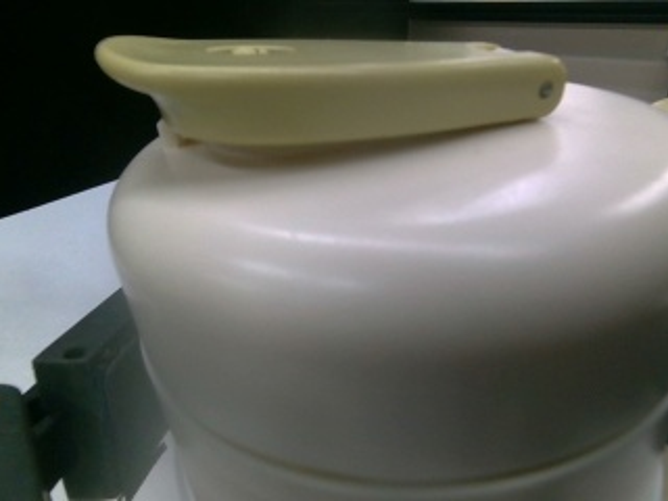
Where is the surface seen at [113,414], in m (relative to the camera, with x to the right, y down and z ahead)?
(-0.030, 0.022, 0.063)

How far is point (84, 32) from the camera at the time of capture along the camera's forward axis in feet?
2.126

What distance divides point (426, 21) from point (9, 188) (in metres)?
1.136

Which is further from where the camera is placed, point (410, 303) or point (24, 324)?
point (24, 324)

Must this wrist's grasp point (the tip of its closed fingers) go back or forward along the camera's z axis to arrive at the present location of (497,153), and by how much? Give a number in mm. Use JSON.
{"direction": "back", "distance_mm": 55}

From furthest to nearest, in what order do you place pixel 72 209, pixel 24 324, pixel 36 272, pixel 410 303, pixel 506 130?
1. pixel 72 209
2. pixel 36 272
3. pixel 24 324
4. pixel 506 130
5. pixel 410 303

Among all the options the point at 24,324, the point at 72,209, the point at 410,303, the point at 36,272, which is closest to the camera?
the point at 410,303

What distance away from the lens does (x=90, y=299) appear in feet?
0.888

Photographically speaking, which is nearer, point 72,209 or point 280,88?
point 280,88

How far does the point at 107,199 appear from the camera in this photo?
1.296ft

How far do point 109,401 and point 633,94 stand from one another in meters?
1.394

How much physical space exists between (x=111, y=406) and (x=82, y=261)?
0.928ft

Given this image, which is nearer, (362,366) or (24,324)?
(362,366)

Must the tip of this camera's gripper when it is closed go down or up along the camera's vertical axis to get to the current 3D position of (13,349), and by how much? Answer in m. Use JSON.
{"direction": "down", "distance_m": 0.044}

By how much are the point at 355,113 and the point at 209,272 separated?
25 mm

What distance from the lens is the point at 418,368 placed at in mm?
42

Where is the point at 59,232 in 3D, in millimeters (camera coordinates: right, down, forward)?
(-205, -13, 350)

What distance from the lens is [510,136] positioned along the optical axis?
2.38 inches

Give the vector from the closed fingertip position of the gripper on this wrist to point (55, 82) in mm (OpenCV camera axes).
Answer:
(-394, -236, 525)

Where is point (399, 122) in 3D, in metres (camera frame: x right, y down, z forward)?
(0.008, -0.016, 0.056)

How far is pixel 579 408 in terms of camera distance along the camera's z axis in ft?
0.156

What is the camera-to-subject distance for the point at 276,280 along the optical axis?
0.045 meters

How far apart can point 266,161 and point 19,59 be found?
0.712 m

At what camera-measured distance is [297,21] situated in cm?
91.7

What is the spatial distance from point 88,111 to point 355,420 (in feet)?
2.490

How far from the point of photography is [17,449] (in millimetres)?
52

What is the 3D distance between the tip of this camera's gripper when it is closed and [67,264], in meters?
0.273
